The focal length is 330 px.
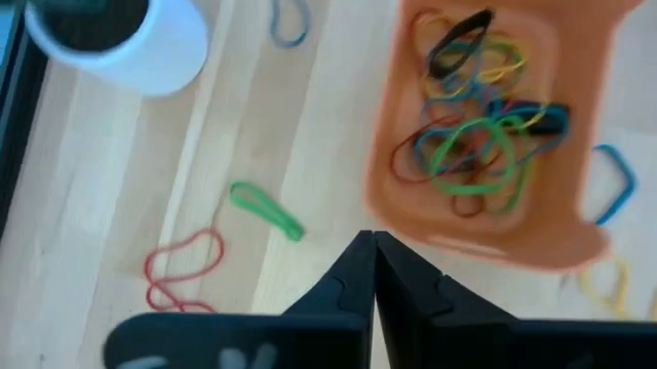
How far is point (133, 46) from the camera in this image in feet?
0.717

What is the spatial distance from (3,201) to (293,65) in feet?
0.948

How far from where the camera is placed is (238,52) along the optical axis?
28.8 cm

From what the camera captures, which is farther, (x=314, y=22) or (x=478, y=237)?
(x=314, y=22)

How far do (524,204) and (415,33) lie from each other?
16.2cm

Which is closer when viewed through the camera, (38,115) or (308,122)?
(308,122)

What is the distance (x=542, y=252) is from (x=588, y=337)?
8.04 inches

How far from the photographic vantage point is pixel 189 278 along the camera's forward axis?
0.285 m

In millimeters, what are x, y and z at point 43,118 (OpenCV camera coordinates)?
(-263, -64, 301)

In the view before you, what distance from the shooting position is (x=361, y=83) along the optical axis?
0.911 ft

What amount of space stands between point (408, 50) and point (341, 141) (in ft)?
0.295

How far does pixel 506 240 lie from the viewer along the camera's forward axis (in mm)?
253

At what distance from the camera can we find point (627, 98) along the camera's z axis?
10.21 inches

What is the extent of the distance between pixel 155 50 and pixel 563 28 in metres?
0.305

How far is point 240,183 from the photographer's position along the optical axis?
283 millimetres

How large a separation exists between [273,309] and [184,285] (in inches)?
3.18

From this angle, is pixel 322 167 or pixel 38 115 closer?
pixel 322 167

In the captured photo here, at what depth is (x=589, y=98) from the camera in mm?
221

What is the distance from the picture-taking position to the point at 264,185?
0.926 ft

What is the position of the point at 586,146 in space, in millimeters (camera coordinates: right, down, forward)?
(166, -28, 214)

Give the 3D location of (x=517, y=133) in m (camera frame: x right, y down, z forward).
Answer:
(0.145, -0.043, 0.258)
